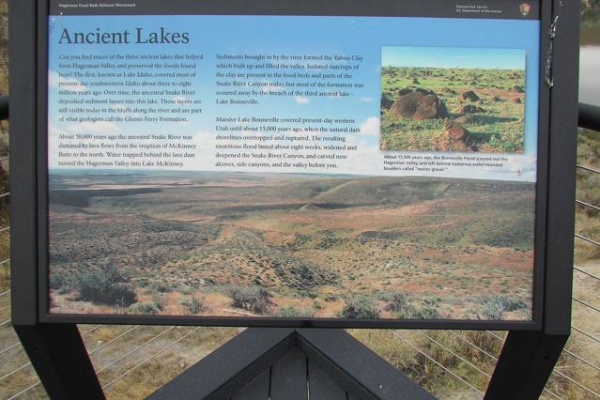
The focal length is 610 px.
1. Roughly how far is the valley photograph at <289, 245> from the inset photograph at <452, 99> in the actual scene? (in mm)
In the real scene, the valley photograph at <289, 245> and the inset photograph at <452, 99> are separated by 403 millimeters, point to point.
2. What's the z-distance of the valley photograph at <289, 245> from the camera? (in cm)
The camera is separated from the valley photograph at <289, 245> by 113.4 centimeters.
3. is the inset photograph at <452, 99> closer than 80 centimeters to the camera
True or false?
false
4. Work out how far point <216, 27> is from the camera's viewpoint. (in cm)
Point <216, 27> appears at a camera distance of 111.0 centimeters.
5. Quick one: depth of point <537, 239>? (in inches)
The camera sees point <537, 239> at a depth of 44.6 inches.
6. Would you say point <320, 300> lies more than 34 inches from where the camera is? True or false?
true
